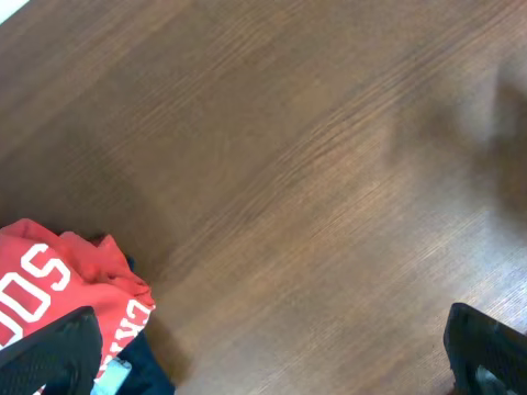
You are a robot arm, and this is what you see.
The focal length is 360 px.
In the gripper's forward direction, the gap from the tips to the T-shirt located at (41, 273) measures 21 centimeters.
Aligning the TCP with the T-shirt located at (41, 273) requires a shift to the left.
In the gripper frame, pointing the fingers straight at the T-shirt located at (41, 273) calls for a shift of 23 centimeters left and 15 centimeters down.
